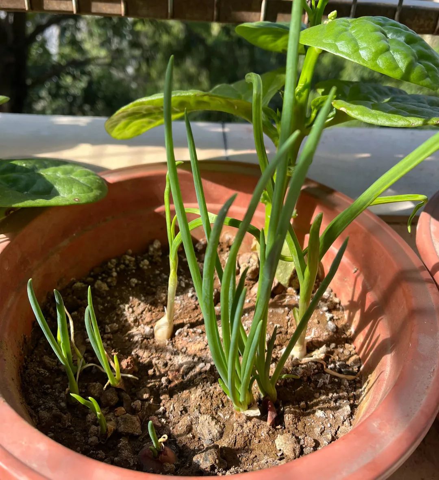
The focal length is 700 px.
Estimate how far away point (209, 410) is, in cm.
44.2
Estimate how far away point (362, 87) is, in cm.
46.1
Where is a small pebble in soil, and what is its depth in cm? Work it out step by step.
Position in the image: (209, 459)
Edges: (193, 459), (224, 460)
Apparent span = √((224 - 193)² + (460 - 459)²) = 31 px
True span ≈ 1.8 cm
Distance from the camera = focal length × true span / apparent span = 700 × 1.8 / 31 = 40.6 cm
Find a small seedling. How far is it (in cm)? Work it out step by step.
Position in the image: (172, 280)
Edges: (163, 343), (177, 161)
Apparent span = √((177 - 163)² + (343 - 161)²) = 183 px
True span ≈ 12.2 cm
Distance from the camera = focal length × true span / apparent span = 700 × 12.2 / 183 = 46.7 cm
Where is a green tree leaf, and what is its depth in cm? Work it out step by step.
Position in the image: (180, 101)
Edges: (105, 123), (271, 110)
Apparent span = √((271 - 105)² + (123 - 110)²) = 167 px
True span ≈ 11.2 cm
Distance from the camera = focal length × true span / apparent span = 700 × 11.2 / 167 = 46.9 cm
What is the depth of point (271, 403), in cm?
43.7
